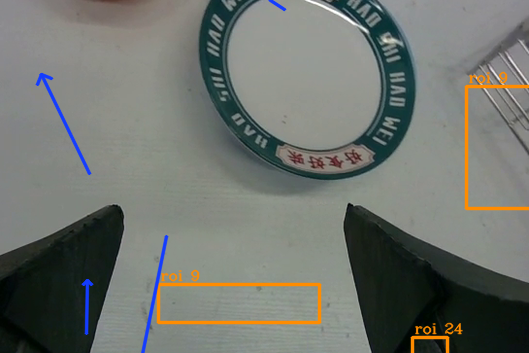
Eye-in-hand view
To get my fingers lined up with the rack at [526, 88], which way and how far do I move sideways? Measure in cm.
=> right by 31 cm
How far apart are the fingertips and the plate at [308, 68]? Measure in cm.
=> 24 cm
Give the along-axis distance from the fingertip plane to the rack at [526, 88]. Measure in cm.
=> 25 cm
